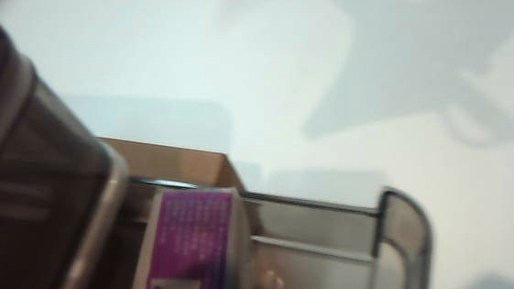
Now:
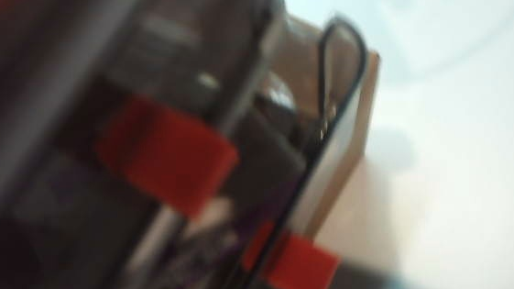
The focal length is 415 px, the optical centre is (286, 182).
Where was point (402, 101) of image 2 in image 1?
[289, 162]
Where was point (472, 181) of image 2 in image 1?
hidden
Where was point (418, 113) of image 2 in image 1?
[305, 168]
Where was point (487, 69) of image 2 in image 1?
[352, 112]
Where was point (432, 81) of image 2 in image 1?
[310, 137]
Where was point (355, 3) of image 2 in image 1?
[229, 90]
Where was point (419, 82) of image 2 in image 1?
[299, 141]
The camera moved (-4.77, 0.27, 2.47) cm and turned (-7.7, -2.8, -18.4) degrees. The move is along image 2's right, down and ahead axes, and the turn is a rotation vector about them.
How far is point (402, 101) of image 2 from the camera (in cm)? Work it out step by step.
Match in image 1: (289, 162)
Lens distortion: small
Without the rotation = (289, 162) rotated by (7.7, 2.8, 18.4) degrees = (324, 112)
Parallax in x = 324 - 402 = -78 px
Pixels from centre = 324 - 286 = 38 px
Depth = (focal length · move right - pixels from centre · move ahead) / parallax = (415 · (-4.77) - 38 · 2.47) / (-78) = (-1979.55 - 93.86) / (-78) = -2073.41 / (-78) = 26.6 cm
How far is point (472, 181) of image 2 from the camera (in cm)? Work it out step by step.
Match in image 1: hidden, so can't triangulate
Estimated depth ≈ 24.7 cm
